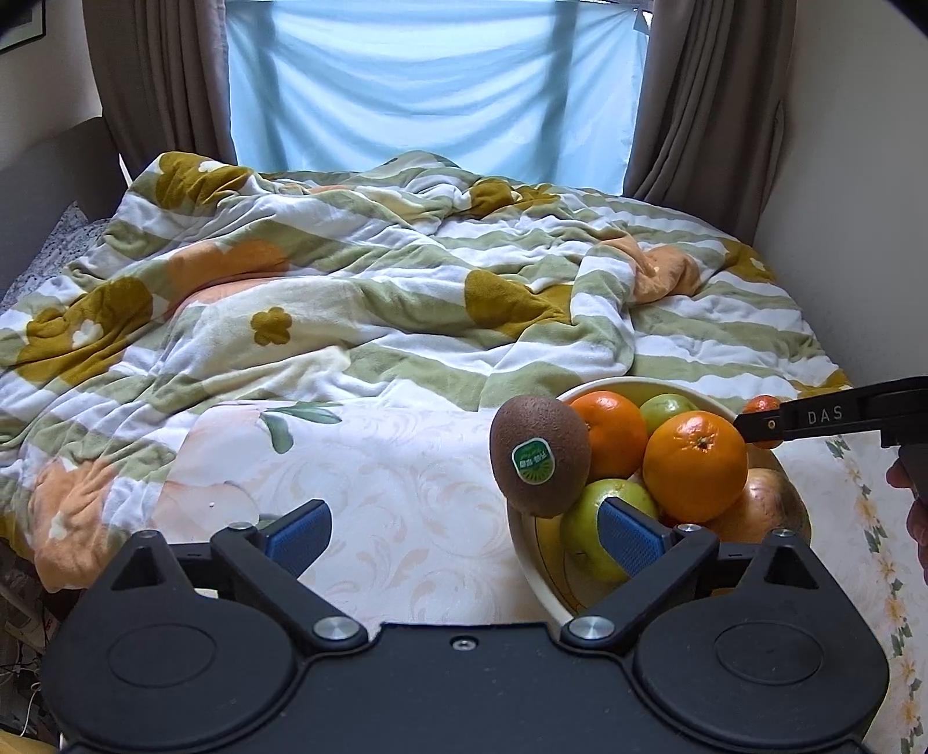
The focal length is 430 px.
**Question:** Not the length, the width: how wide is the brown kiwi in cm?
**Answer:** 4.8

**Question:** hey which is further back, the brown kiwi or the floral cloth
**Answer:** floral cloth

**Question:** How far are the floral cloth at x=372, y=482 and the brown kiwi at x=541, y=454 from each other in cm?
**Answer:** 11.6

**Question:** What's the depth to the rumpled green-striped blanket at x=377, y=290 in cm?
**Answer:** 62.8

